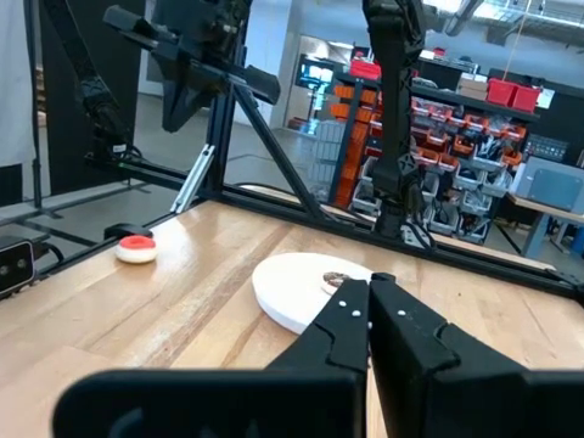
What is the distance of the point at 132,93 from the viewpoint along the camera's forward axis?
8.353 ft

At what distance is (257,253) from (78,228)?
195.7 cm

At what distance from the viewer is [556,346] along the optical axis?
1.665 ft

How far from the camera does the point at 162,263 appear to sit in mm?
528

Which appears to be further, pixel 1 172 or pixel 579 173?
pixel 1 172

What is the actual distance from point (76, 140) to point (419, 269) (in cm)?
236.1

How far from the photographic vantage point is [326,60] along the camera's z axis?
4362 mm

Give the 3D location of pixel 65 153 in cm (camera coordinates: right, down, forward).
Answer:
(-131.1, -37.8, 240.6)

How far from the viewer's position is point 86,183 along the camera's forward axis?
2584 mm

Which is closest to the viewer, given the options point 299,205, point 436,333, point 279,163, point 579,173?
point 436,333

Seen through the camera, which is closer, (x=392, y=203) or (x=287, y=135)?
(x=392, y=203)

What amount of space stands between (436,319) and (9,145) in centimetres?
252.6

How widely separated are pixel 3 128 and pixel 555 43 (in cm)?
457.6

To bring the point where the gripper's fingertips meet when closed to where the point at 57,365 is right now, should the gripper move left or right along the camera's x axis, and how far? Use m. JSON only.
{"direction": "left", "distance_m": 0.209}

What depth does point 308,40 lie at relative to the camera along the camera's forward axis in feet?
15.10

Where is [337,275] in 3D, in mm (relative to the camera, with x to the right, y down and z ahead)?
(66, 81, 560)

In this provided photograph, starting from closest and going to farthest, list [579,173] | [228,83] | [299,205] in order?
[228,83] < [299,205] < [579,173]

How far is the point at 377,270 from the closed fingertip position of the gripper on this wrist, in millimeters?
549

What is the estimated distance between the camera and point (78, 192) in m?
2.60

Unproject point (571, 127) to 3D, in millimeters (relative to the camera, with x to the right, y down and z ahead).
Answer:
(2554, -842, 3369)

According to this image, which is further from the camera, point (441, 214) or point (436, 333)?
point (441, 214)

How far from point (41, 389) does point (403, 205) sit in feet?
1.95

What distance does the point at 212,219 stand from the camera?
2.328 feet

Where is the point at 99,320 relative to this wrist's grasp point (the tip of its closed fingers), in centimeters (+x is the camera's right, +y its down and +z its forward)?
(-20.6, 8.0, 29.0)

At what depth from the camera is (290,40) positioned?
463.6 centimetres

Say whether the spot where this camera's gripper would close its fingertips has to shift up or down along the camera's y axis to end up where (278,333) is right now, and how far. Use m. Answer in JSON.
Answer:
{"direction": "down", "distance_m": 0.104}

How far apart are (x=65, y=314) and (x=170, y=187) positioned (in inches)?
17.04
